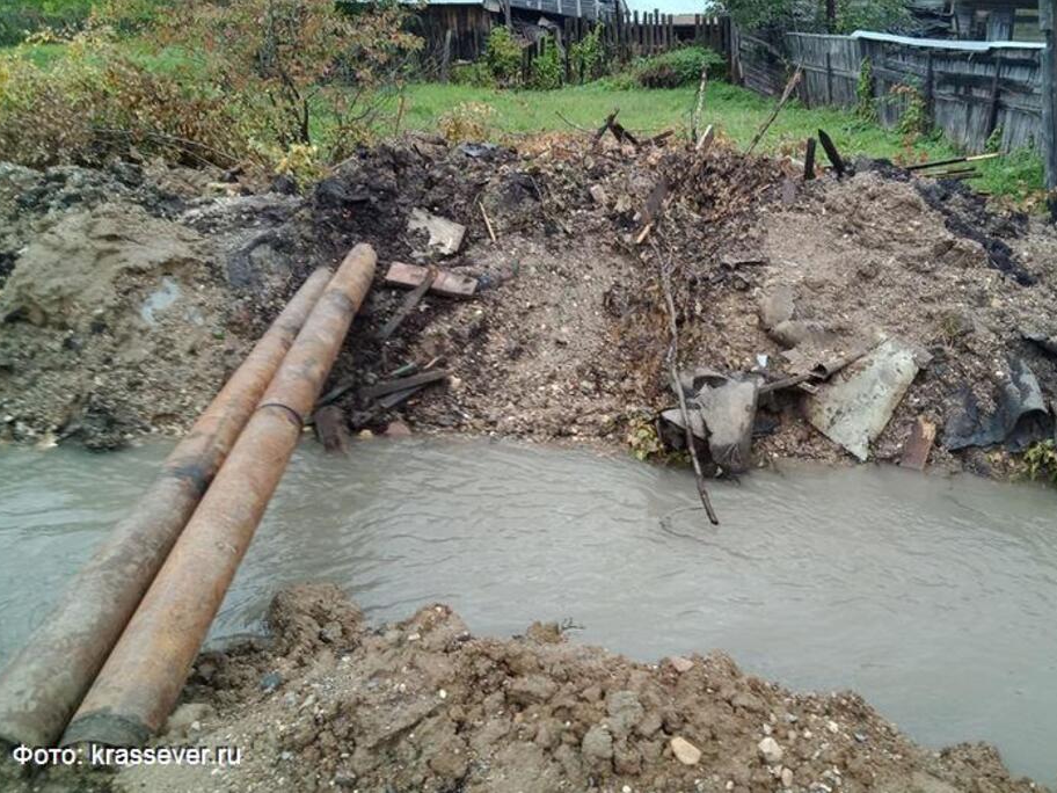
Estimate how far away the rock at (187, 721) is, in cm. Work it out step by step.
Opposite edges: (168, 738), (208, 704)
Physical size ≈ 18.6 cm
Apparent size = √((208 - 168)² + (738 - 704)²) = 52 px
Focal length ≈ 900 px
Depth = focal length · physical size / apparent size = 900 · 18.6 / 52 = 321.9 cm
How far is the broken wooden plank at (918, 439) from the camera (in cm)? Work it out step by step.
Opposite edges: (927, 418), (910, 469)
Physical size ≈ 36.7 cm
Apparent size = √((927 - 910)² + (469 - 418)²) = 54 px
Depth = focal length · physical size / apparent size = 900 · 36.7 / 54 = 611.7 cm
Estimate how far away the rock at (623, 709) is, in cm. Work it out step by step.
Opposite edges: (624, 690), (624, 735)
Physical size ≈ 16.3 cm
Apparent size = 735 - 690 = 45 px
Depth = focal length · physical size / apparent size = 900 · 16.3 / 45 = 326.0 cm
